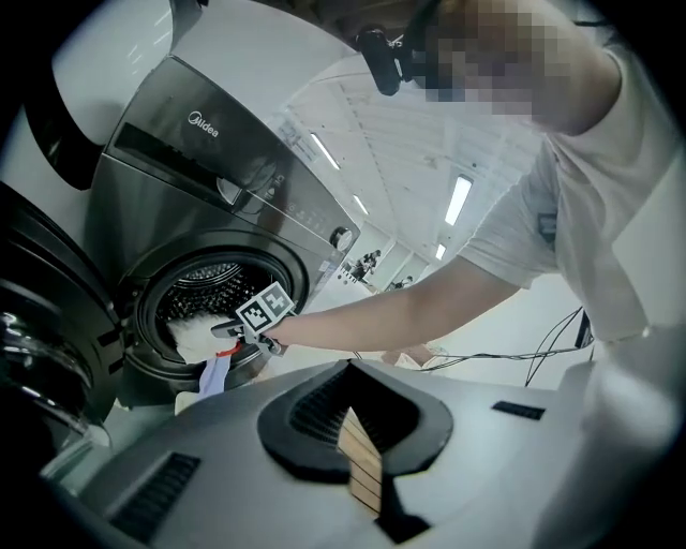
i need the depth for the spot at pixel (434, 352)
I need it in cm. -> The spot at pixel (434, 352) sits about 212.0 centimetres away.
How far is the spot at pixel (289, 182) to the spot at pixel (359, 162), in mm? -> Just about 3810 millimetres.
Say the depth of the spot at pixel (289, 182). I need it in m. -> Somewhere near 0.238 metres.
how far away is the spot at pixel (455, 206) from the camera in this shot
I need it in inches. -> 75.9 inches or so.
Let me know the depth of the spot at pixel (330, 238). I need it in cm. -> Approximately 41.0 centimetres.
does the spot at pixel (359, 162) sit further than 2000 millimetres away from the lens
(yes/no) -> Yes
